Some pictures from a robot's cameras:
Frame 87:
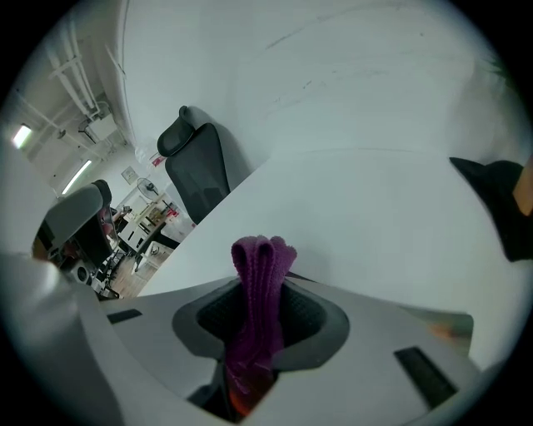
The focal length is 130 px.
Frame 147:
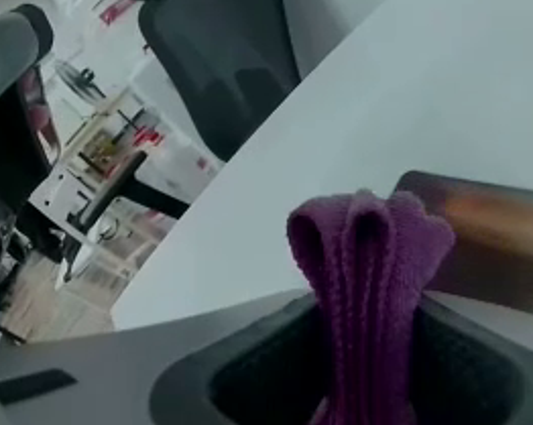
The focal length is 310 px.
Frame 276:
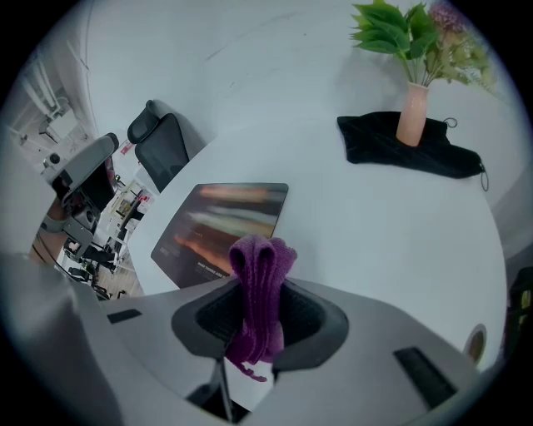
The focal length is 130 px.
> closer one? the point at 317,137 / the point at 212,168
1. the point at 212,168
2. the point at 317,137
2
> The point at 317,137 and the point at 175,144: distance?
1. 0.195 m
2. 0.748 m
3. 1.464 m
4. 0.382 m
2
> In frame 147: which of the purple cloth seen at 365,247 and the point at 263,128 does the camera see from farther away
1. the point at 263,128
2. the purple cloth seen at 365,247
1
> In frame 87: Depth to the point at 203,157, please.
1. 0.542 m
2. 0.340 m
1
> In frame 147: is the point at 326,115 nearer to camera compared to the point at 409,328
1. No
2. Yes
1
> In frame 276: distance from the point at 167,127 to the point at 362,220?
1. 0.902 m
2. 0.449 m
1
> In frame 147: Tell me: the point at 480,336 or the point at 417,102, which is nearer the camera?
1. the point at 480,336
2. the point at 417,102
1
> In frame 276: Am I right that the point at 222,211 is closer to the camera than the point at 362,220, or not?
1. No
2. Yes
1
